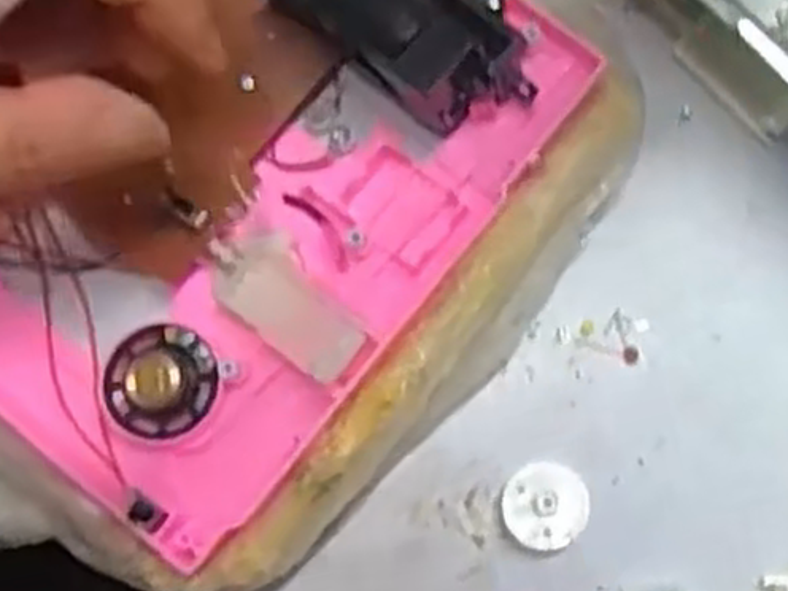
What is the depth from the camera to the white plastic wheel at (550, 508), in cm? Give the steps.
Edge pixels: (544, 460), (544, 556)
Physical size parallel to the image plane ≈ 2.6 cm
Apparent size = 556 − 460 = 96 px
Focal length ≈ 1150 px
Depth = focal length × physical size / apparent size = 1150 × 2.6 / 96 = 31.1 cm
